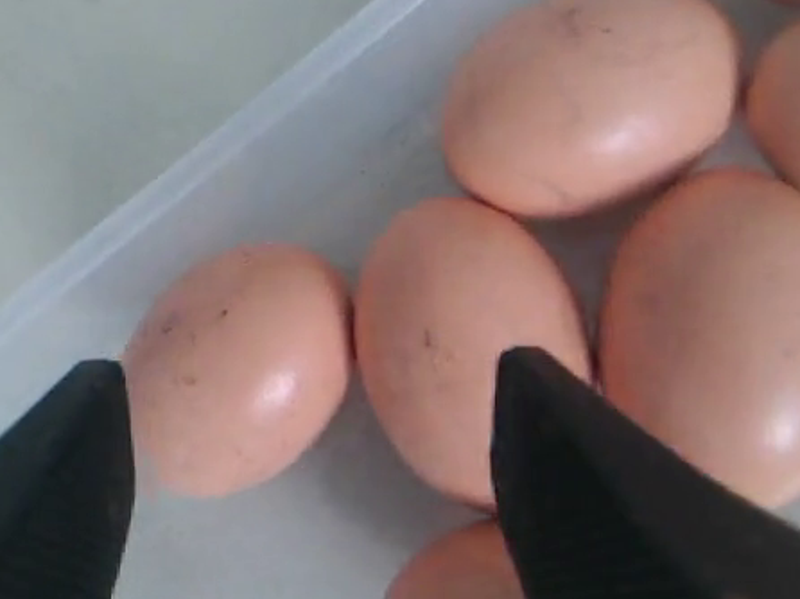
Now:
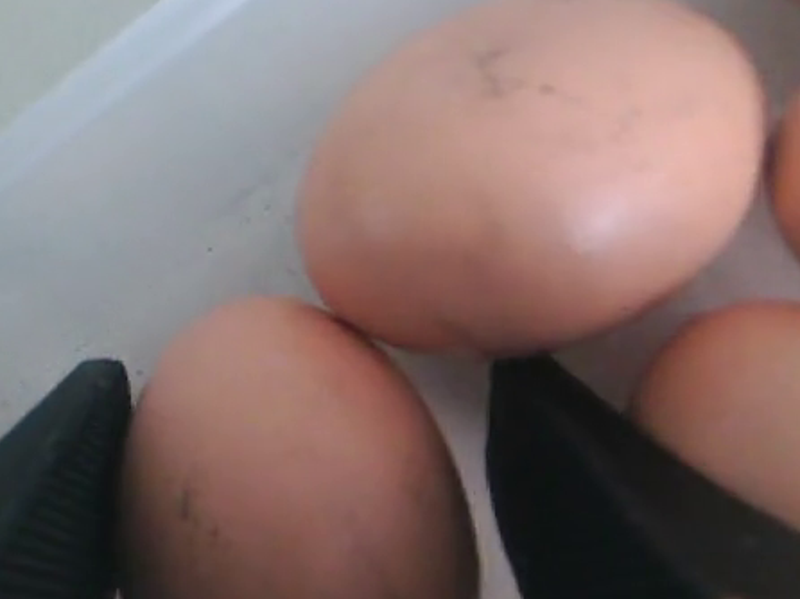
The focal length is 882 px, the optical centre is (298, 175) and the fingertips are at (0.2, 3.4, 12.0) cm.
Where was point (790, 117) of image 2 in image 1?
[757, 67]
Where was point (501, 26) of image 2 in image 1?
out of view
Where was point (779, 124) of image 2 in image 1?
[750, 72]
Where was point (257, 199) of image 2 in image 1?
[397, 135]
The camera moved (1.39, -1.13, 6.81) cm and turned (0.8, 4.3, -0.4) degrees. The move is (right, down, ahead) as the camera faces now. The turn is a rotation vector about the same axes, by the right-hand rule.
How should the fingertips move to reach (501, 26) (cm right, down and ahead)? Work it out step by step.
Same point in image 1: out of view, so can't triangulate
Depth by eye: about 10.0 cm
Right of the camera = (x - centre x) * depth / focal length = (501 - 298) * 10.0 / 882 = 2.3 cm
Down from the camera = (y - centre y) * depth / focal length = (26 - 175) * 10.0 / 882 = -1.7 cm
From the fingertips = (right, down, depth) - fingertips = (2.3, -1.7, 10.0) - (0.2, 3.4, 12.0) = (2.1, -5.1, -2.0) cm
If I closed now, would that point be between the fingertips? no
